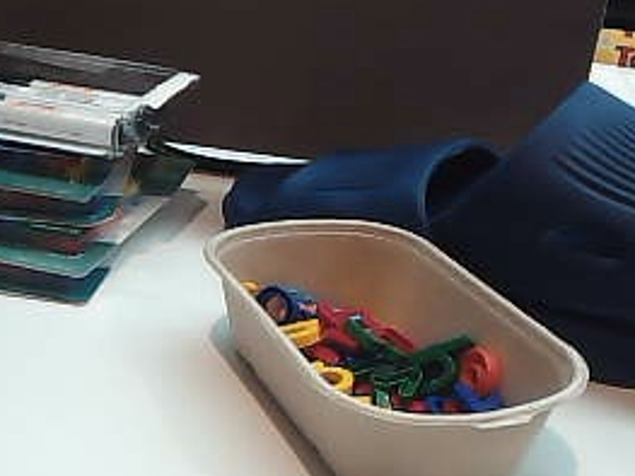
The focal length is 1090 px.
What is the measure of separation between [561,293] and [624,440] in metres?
0.07

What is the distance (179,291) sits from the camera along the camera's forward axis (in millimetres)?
574

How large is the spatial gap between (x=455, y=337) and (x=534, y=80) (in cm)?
25.7

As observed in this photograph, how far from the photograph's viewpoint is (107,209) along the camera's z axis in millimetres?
582

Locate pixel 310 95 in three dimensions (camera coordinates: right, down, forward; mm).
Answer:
(-5, -91, 721)

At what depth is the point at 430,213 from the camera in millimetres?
557

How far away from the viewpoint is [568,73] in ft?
2.30

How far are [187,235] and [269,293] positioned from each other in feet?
0.46

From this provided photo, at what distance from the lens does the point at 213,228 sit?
26.15 inches

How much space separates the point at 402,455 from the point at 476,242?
0.17 meters

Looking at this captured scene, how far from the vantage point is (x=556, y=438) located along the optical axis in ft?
1.55

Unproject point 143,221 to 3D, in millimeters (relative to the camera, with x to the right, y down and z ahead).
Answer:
(-98, -10, 618)

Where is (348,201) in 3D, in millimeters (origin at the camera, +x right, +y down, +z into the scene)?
(16, -18, 576)

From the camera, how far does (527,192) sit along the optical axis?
519mm

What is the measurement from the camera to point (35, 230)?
1.871ft

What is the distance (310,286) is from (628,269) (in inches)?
5.86

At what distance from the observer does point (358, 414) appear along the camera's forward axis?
381 mm
